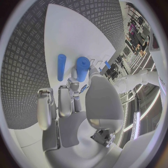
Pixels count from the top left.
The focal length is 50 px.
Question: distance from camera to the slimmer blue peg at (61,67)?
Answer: 2.9 in

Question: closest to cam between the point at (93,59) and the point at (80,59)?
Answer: The point at (80,59)

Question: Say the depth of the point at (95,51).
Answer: 5.2 in

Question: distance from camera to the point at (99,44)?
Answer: 4.6 in

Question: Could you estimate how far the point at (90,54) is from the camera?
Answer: 5.0 in

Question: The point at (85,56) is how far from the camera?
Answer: 4.8 in

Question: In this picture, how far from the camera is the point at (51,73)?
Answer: 3.6 in

